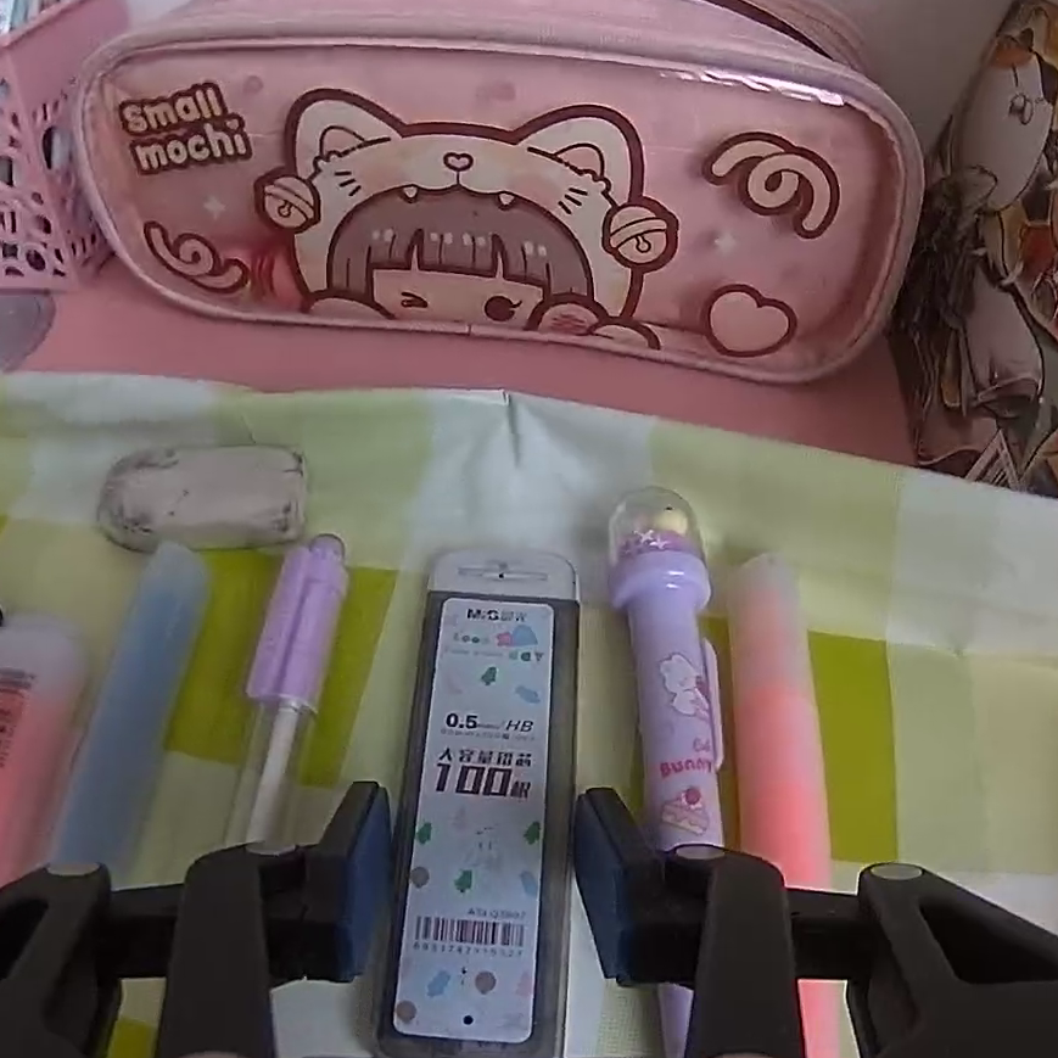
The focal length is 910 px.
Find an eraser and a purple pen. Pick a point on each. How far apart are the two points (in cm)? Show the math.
Eraser: pixel (203, 496), depth ≈ 20.9 cm
Purple pen: pixel (672, 678), depth ≈ 17.2 cm
Difference in the image plane ≈ 11.0 cm
Depth difference = 20.9 - 17.2 = 3.7 cm
Straight-line distance = √(difference in the image plane² + depth difference²) = √(11.0² + 3.7²) = 11.6 cm
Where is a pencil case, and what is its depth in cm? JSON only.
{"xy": [496, 167], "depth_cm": 20.1}
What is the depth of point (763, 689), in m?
0.173
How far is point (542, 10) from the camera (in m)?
0.176
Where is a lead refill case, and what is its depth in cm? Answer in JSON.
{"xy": [483, 788], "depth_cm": 14.4}
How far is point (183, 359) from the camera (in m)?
0.258
